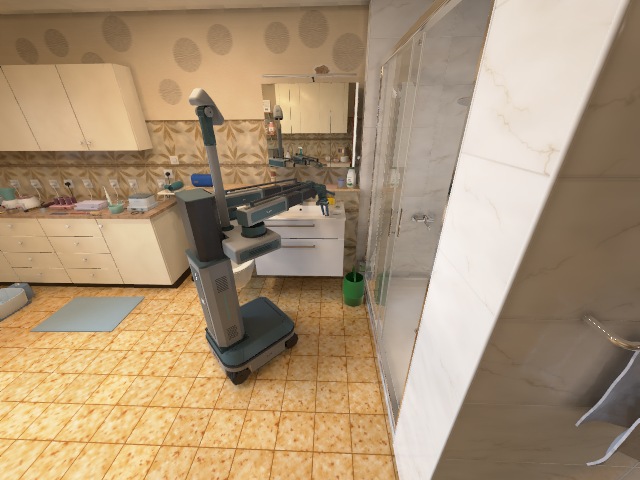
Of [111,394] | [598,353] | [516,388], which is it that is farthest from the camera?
[111,394]

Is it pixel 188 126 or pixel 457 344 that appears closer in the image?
pixel 457 344

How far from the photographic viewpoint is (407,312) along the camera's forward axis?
7.392 ft

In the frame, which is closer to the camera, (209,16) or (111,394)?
(111,394)

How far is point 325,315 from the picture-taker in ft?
7.40

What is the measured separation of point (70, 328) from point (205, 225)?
76.67 inches

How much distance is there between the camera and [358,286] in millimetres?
2245

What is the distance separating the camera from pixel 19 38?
2025mm

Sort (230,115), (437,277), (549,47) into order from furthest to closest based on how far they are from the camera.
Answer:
(230,115)
(437,277)
(549,47)

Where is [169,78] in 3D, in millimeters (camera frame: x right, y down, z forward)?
(-1279, -1373, 2111)

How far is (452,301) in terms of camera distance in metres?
0.72

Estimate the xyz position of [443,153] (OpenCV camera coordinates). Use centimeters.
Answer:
(107.7, -75.5, 216.7)

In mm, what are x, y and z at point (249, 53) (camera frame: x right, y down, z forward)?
(-571, -1510, 2011)

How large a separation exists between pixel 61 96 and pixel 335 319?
2930 mm

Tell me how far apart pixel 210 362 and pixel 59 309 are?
1.74 m

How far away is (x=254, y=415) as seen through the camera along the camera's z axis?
150.6 centimetres

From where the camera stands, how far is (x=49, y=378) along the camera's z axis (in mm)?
1731

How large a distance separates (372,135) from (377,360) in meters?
1.81

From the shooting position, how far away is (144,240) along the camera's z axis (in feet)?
7.54

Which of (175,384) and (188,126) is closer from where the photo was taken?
(175,384)

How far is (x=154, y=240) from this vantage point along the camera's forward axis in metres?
2.29

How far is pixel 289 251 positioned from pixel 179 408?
127.3 cm

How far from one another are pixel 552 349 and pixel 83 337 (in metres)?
2.95
